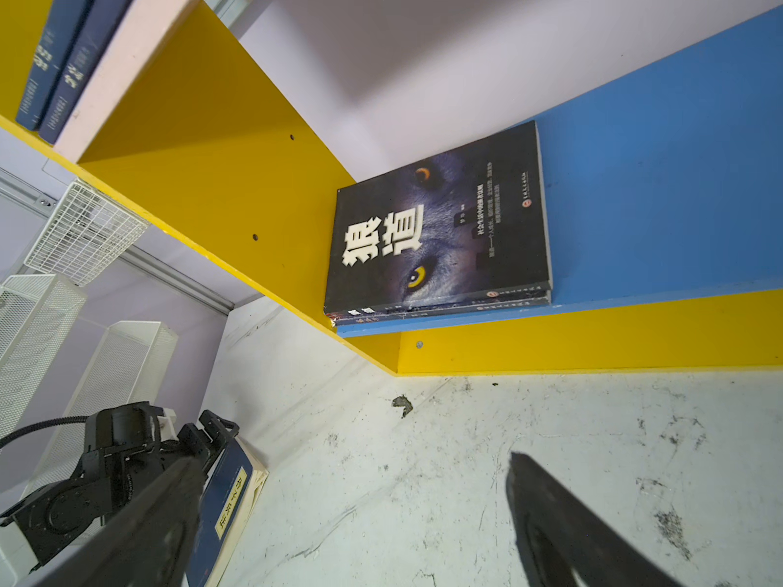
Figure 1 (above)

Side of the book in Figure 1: left.
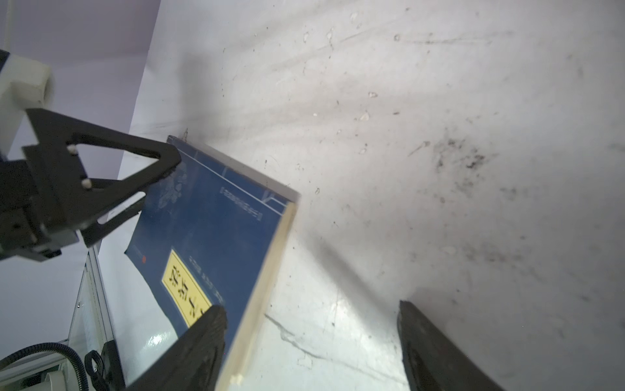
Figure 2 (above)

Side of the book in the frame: left.
